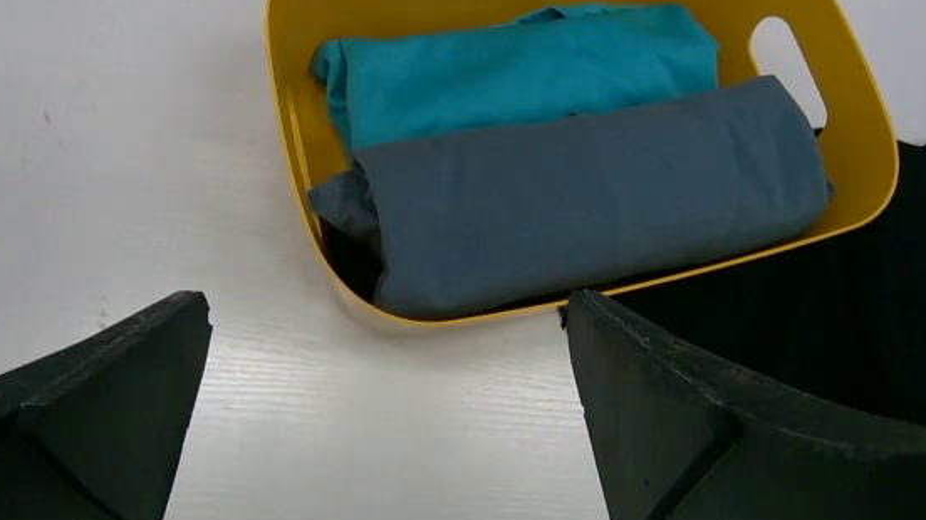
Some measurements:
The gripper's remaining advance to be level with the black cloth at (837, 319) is 6 inches.
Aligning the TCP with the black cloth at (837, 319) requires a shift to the right.
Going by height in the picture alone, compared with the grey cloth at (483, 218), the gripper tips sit lower.
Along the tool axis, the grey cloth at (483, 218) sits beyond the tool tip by 4 inches.
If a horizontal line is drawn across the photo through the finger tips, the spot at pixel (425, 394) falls below it.
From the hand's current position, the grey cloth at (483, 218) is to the right.
